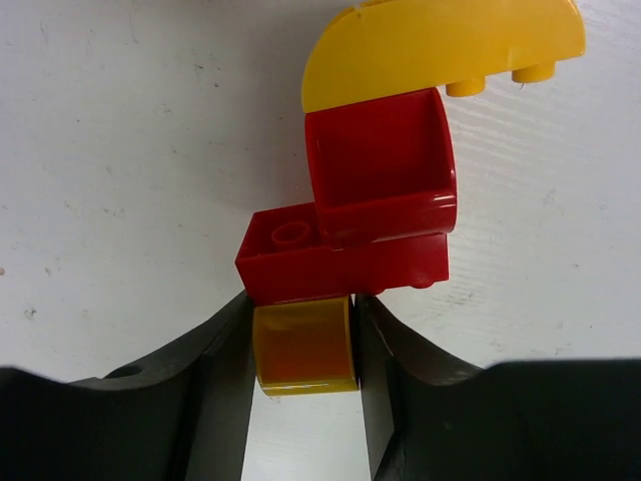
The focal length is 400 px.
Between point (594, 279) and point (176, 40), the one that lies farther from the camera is point (594, 279).
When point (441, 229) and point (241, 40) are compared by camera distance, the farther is point (241, 40).
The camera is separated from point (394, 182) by 9.7 cm.
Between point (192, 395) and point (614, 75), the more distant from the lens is point (614, 75).
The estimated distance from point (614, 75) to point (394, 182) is 9.6 cm.
